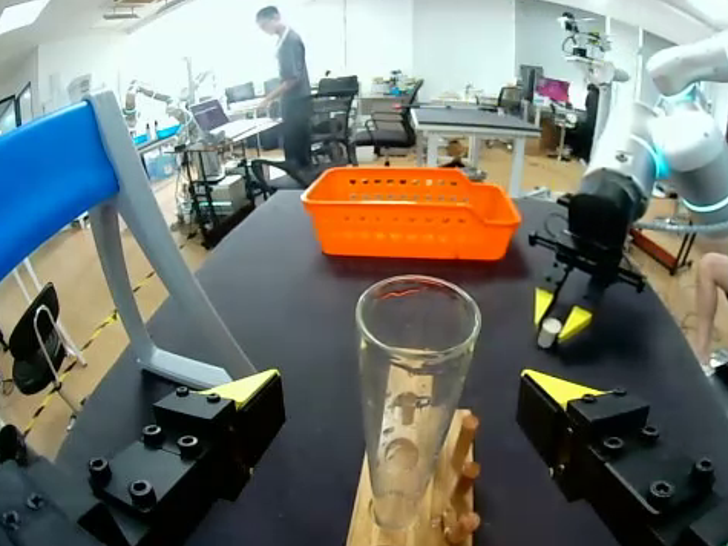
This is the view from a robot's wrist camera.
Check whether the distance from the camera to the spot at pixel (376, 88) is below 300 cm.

No.

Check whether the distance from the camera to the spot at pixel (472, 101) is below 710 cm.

Yes.

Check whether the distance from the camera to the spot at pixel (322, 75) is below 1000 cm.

Yes.

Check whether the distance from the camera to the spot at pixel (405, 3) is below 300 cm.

No.

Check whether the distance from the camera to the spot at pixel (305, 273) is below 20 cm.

No.

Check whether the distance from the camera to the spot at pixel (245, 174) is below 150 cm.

No.

